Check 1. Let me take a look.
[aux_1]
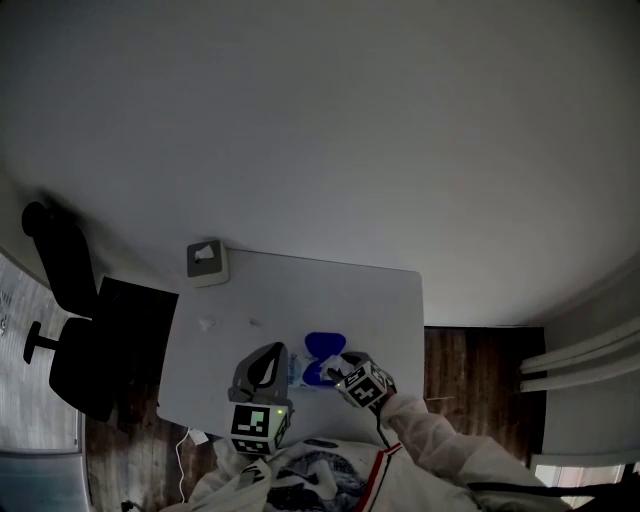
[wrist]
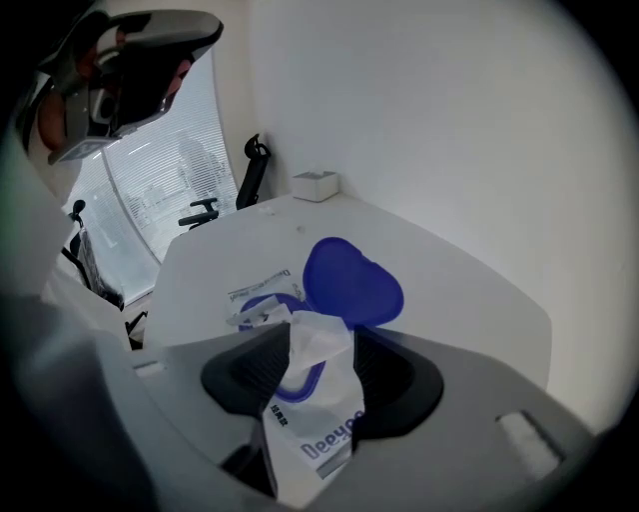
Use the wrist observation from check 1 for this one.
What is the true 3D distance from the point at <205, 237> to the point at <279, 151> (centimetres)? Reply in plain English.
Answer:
Measured in 3D, the distance from the point at <205, 237> to the point at <279, 151> is 70.8 cm.
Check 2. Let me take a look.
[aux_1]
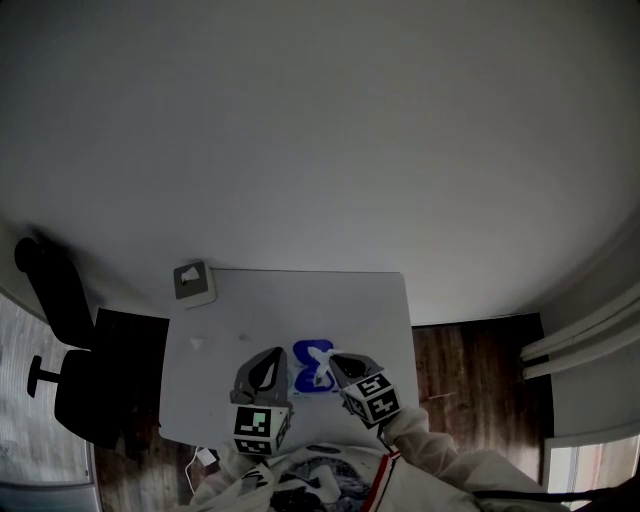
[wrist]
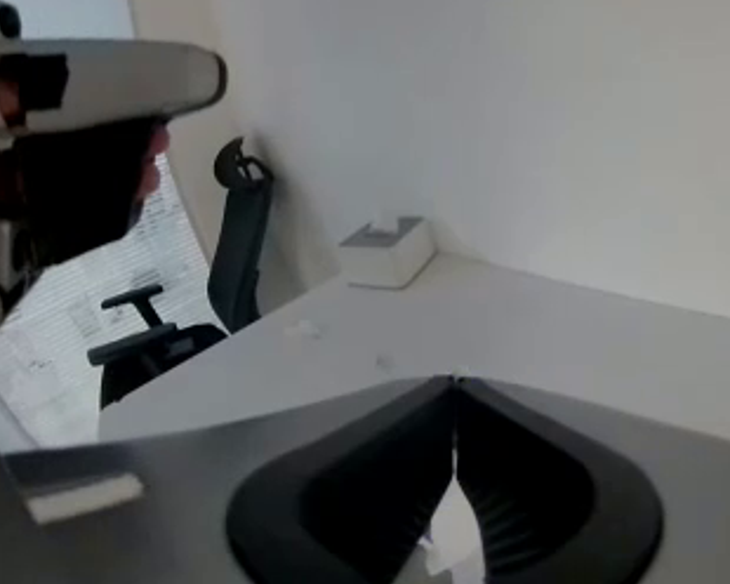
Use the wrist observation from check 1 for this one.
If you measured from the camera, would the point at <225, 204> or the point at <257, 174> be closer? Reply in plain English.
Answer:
Between the point at <225, 204> and the point at <257, 174>, the one more in the foreground is the point at <257, 174>.
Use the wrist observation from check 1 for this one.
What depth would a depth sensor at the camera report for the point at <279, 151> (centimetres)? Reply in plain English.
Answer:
Along the camera's viewing axis, the point at <279, 151> is 76.4 cm out.
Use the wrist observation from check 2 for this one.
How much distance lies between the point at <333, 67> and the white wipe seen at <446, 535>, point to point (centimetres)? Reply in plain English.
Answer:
The point at <333, 67> and the white wipe seen at <446, 535> sit about 70.3 cm from each other.
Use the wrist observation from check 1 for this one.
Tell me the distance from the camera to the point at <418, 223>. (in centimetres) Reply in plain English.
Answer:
The distance from the camera to the point at <418, 223> is 32.7 cm.
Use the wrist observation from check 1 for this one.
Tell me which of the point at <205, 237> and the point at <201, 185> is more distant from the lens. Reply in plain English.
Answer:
Between the point at <201, 185> and the point at <205, 237>, the one that lies farther from the camera is the point at <201, 185>.
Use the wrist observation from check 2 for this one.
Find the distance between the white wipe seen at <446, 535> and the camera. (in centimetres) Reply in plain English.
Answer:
Judging by eye, the white wipe seen at <446, 535> is 25.0 cm from the camera.
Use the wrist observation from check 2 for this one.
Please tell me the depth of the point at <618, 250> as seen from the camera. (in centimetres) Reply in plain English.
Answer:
The point at <618, 250> is at a depth of 33.8 cm.
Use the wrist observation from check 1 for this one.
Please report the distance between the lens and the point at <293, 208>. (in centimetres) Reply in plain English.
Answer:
Relative to the camera, the point at <293, 208> sits at a depth of 41.5 cm.
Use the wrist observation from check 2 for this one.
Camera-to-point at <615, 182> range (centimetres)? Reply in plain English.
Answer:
The distance between the lens and the point at <615, 182> is 29.3 cm.
